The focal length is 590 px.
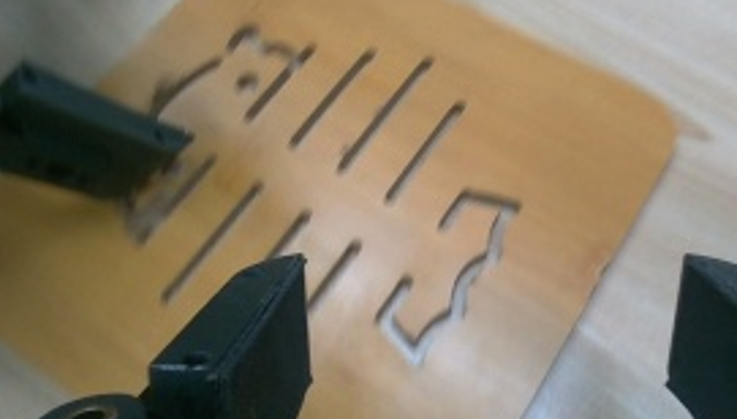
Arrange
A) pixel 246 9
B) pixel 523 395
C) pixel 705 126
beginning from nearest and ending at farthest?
1. pixel 523 395
2. pixel 705 126
3. pixel 246 9

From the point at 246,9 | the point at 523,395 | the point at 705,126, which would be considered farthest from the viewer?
the point at 246,9

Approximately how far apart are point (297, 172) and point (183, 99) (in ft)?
0.13

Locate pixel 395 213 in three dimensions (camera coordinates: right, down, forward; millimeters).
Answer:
(7, 1, 148)

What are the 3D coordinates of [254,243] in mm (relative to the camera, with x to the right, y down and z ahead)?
(-27, 9, 147)

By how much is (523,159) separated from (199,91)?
0.292ft

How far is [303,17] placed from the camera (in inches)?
6.94

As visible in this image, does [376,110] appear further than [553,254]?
Yes

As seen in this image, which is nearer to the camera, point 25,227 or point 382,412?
point 382,412

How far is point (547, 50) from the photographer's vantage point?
164 millimetres

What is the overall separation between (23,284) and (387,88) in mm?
102

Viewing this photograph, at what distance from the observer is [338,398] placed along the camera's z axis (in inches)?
5.10

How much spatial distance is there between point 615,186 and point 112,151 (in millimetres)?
117

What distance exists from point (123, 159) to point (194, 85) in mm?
41

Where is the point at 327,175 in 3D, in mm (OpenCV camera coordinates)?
(-10, -8, 154)

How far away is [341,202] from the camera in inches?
5.94

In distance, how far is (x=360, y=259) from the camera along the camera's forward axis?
0.14 meters

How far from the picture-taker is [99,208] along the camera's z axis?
0.16 m

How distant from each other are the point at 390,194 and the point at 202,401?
9.3 centimetres

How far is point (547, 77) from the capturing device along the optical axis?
6.30 inches

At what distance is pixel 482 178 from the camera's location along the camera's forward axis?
0.15 m

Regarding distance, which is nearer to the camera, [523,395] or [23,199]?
[523,395]

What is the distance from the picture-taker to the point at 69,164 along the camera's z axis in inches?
5.08
